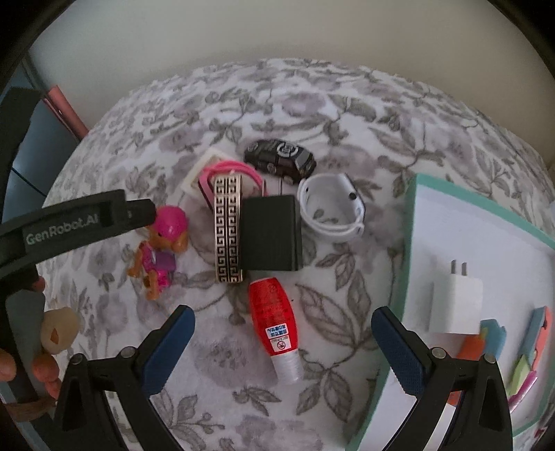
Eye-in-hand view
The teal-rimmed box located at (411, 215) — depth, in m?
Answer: roughly 0.14 m
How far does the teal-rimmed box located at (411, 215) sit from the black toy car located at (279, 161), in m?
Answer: roughly 0.12 m
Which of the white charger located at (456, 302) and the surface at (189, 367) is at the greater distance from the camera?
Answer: the surface at (189, 367)
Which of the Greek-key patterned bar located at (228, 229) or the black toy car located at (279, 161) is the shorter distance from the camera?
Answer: the Greek-key patterned bar
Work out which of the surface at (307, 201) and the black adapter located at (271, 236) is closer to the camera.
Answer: the black adapter located at (271, 236)
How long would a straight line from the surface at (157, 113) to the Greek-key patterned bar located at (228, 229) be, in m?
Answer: roughly 0.36 m
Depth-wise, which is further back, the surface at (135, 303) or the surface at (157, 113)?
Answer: the surface at (157, 113)
